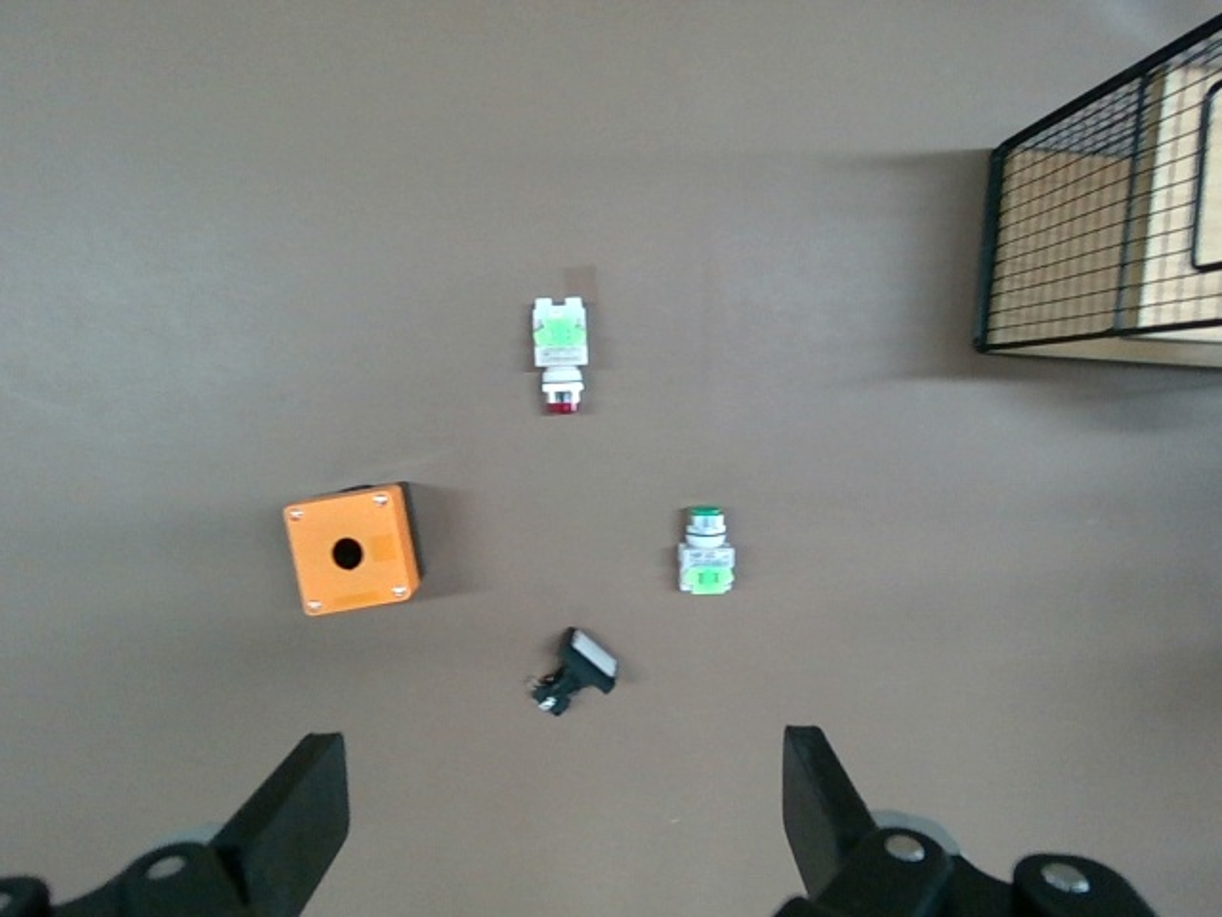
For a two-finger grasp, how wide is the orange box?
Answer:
8.1 cm
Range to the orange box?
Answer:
50.4 cm
